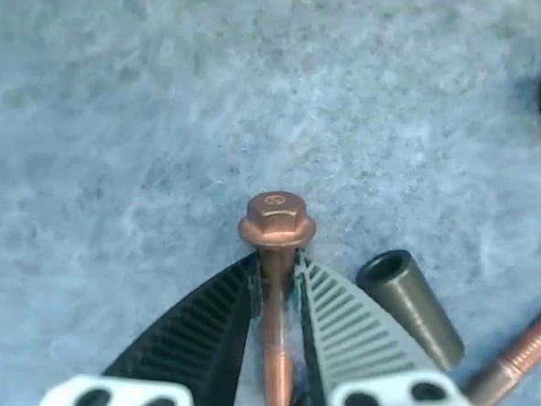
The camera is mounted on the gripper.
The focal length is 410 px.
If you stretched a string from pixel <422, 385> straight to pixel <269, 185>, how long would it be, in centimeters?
Approximately 6.5 cm.

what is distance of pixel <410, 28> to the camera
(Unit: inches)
Approximately 4.3 in.

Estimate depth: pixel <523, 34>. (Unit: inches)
Approximately 4.2 in.

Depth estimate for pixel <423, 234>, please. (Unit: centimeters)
Approximately 12.2 cm.

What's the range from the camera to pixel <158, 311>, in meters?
Approximately 0.131 m.

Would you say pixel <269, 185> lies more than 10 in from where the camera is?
No.

